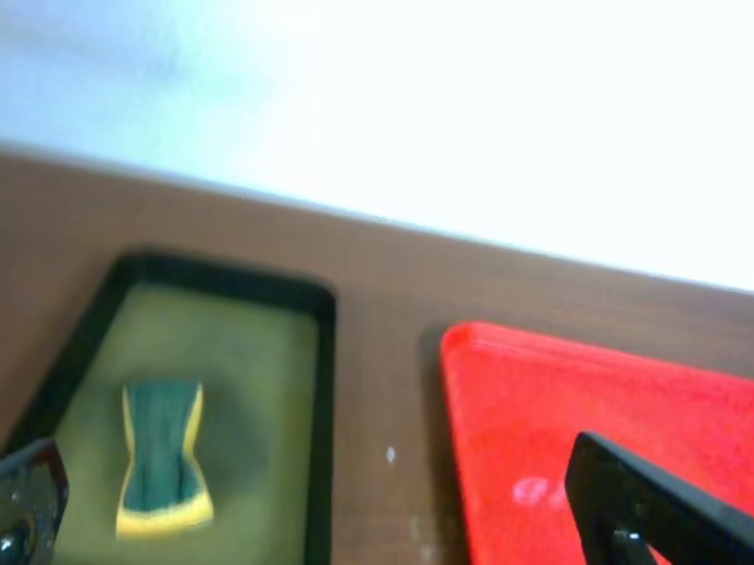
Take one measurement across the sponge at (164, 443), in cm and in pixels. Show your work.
Real size: about 9.4 cm
Edges: (164, 380), (164, 532)
Size in pixels = 532 - 380 = 152 px
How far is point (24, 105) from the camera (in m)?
0.563
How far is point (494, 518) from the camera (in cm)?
35.1
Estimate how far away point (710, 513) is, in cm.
6.4
